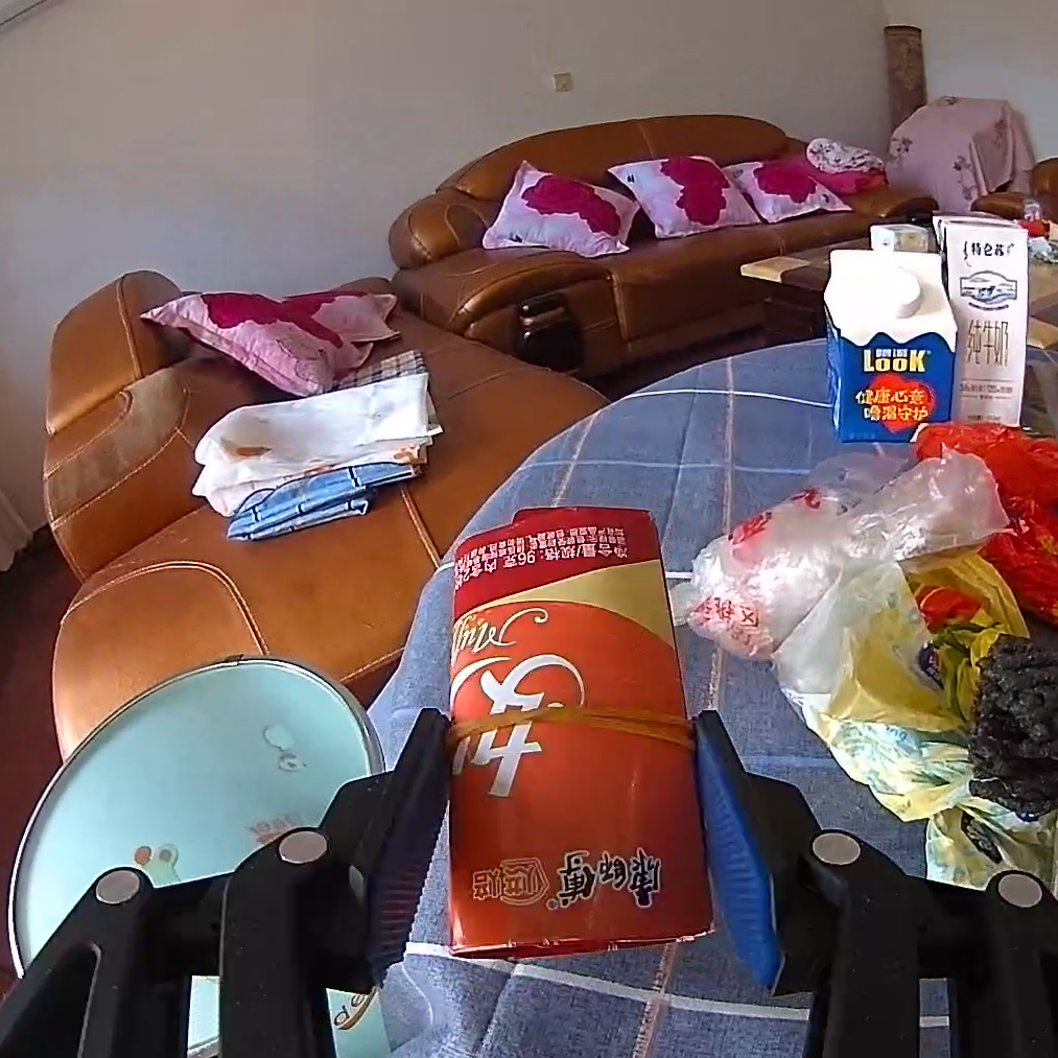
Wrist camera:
Any idea how wide the snack wrapper near (574, 812) is? Answer in millimetres. Number only.

42

